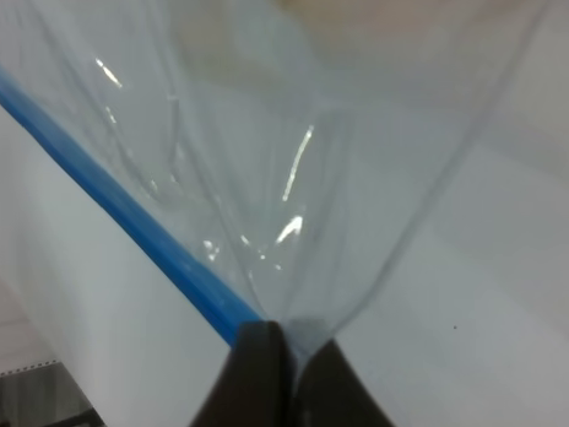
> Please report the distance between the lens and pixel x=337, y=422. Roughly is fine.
9 centimetres
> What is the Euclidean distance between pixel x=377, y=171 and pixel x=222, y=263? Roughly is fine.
10 centimetres
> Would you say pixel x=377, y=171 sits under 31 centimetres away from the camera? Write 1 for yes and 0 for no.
1
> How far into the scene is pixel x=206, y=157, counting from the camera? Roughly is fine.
32 centimetres
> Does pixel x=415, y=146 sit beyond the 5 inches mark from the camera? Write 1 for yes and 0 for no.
1
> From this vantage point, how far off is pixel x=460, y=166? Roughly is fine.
21 centimetres
